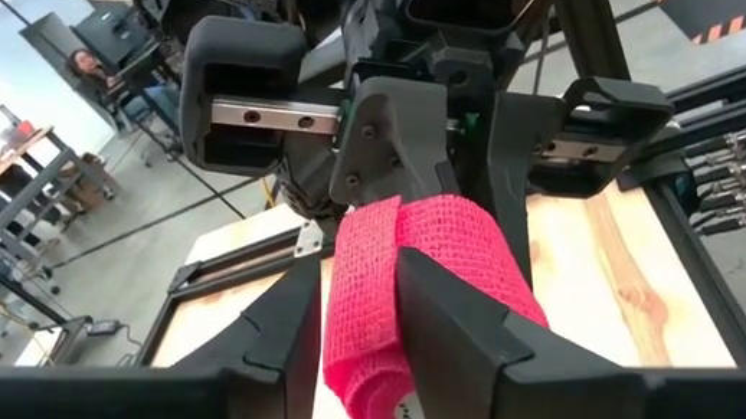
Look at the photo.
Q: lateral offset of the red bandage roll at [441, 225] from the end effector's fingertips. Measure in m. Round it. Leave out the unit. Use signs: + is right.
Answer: 0.02
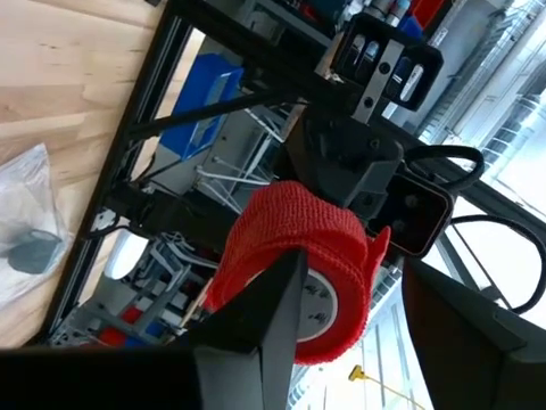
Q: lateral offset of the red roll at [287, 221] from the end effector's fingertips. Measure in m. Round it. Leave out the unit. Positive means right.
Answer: -0.02
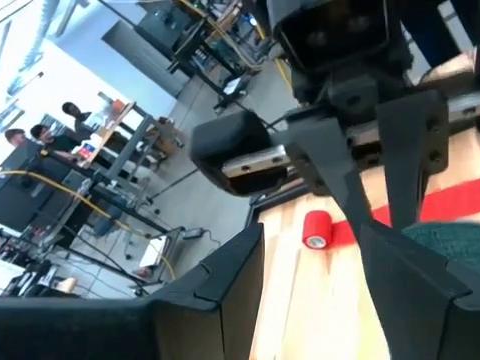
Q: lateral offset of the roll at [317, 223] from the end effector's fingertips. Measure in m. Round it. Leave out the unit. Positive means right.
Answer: 0.04
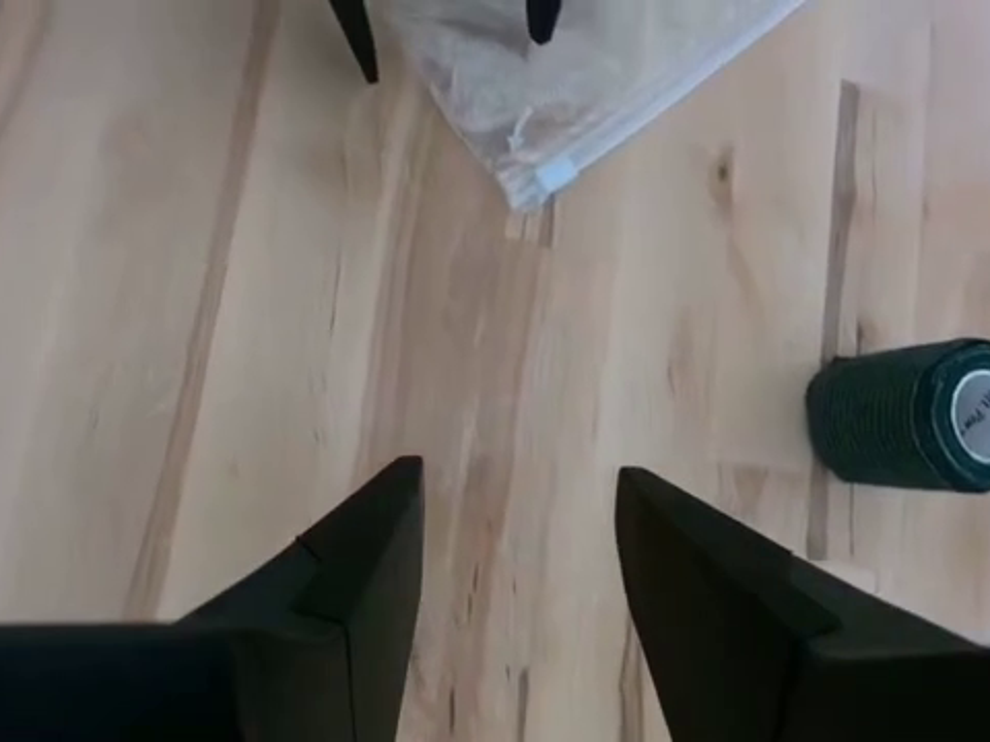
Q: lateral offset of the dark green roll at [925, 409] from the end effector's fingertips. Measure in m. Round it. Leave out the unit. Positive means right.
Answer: 0.13
